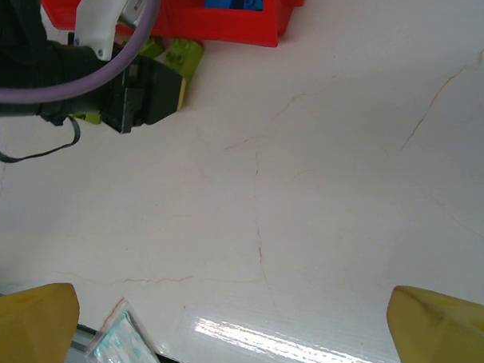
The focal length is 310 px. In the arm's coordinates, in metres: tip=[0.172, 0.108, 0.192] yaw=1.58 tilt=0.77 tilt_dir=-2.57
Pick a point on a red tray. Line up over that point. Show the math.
Red tray: at (183, 19)
Spot straight below the gripper: (335, 263)
Gap right in the picture ≈ -0.126 m
Gap up in the picture ≈ 0.231 m
Picture right, in the arm's axes = (cos(yaw), sin(yaw)) = (cos(1.58), sin(1.58)) = (-0.009, 1.000)
Picture up, in the arm's axes = (-sin(yaw), cos(yaw)) = (-1.000, -0.009)
Move = gap right × picture right + gap up × picture up = -0.126 × (-0.009, 1.000) + 0.231 × (-1.000, -0.009) = (-0.230, -0.128) m
Target = tip + move = (0.172, 0.108) + (-0.230, -0.128) = (-0.058, -0.020) m
Length of the move = √((-0.230)² + (-0.128)²) = 0.263 m
Lined up before the move (within 0.02 m)? 0.263 ≥ 0.02, so no
